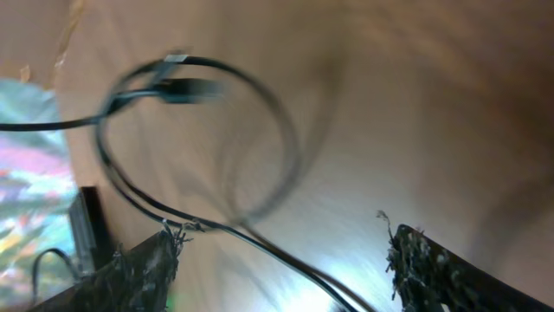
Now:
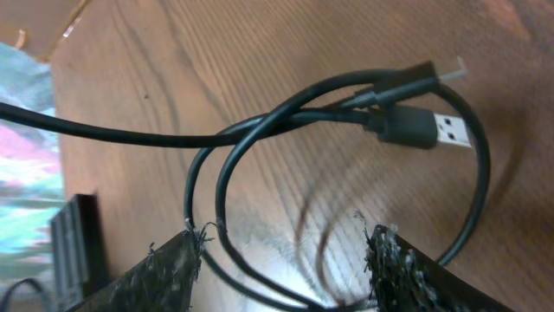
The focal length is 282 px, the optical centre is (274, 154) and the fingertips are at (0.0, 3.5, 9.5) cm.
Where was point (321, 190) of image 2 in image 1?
[230, 142]
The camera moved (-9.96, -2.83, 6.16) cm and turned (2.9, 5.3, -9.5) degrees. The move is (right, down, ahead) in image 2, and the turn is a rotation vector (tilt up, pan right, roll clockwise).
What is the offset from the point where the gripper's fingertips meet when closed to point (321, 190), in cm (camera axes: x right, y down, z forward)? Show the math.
Same point in image 1: (230, 142)
Lens distortion: small
With the camera's turn undone = (230, 142) rotated by (-2.9, -5.3, 9.5) degrees = (204, 147)
Disparity in x = 204 − 321 = -117 px
Pixels from centre = 204 − 274 = -70 px
Depth = (focal length × move right − pixels from centre × move ahead) / disparity = (282 × (-9.96) − (-70) × 6.16) / (-117) = (-2808.72 − (-431.2)) / (-117) = -2377.52 / (-117) = 20.3 cm
Right of the camera = (x − centre x) × depth / focal length = (321 − 274) × 20.3 / 282 = 3.4 cm
Down from the camera = (y − centre y) × depth / focal length = (190 − 154) × 20.3 / 282 = 2.6 cm
Offset = (right, down, depth) − fingertips = (3.4, 2.6, 20.3) − (0.0, 3.5, 9.5) = (3.4, -0.9, 10.8) cm
Is that point where the fingertips would close? no
